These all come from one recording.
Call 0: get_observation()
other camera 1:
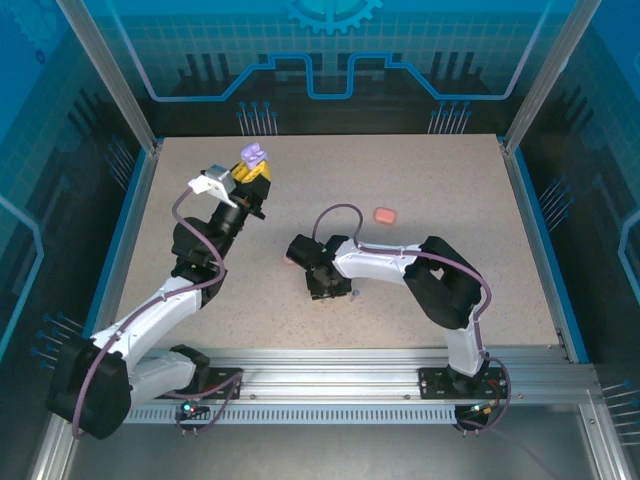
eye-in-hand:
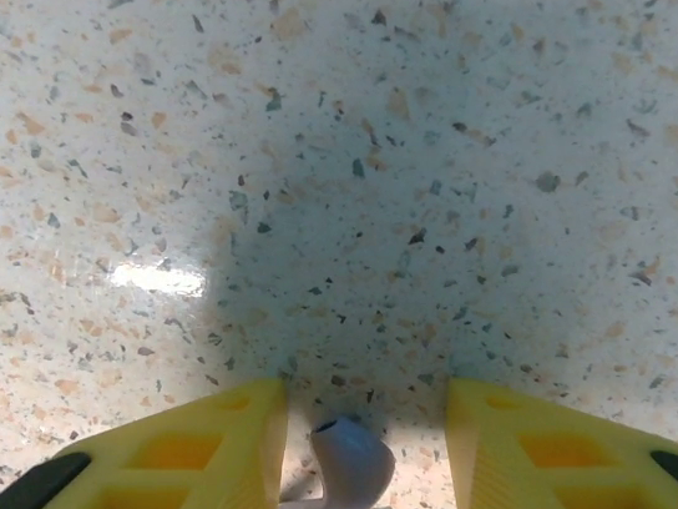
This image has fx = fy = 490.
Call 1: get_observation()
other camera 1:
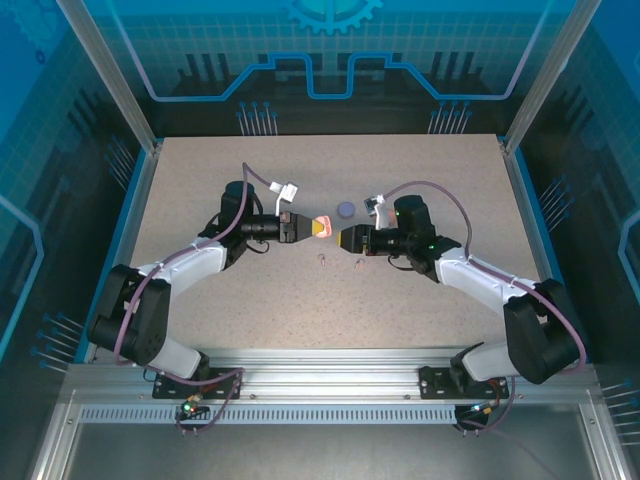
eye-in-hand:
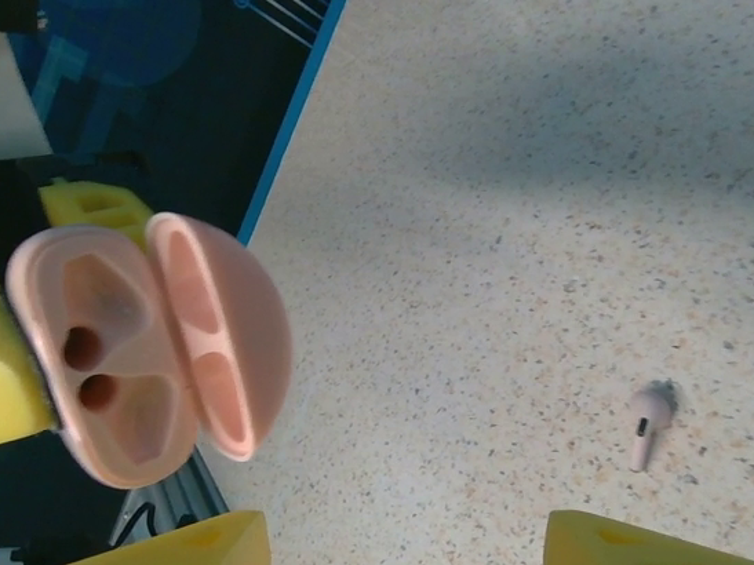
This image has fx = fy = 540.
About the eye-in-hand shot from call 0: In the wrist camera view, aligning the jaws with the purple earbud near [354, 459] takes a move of 0.002m left and 0.006m down.
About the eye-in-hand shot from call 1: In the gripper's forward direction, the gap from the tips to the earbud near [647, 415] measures 0.109m.
